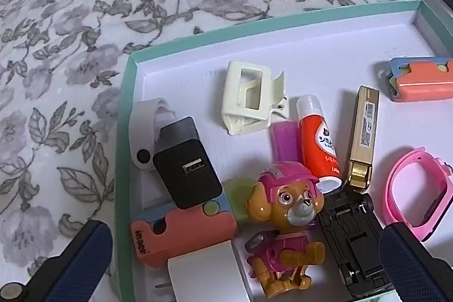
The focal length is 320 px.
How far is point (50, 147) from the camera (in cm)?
28.0
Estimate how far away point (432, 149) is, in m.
0.218
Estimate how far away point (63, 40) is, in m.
0.360
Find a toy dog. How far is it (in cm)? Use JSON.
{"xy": [287, 200], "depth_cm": 17.2}
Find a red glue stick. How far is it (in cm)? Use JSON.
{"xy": [316, 143], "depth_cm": 21.0}
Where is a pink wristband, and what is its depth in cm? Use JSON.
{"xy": [435, 167], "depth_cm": 19.9}
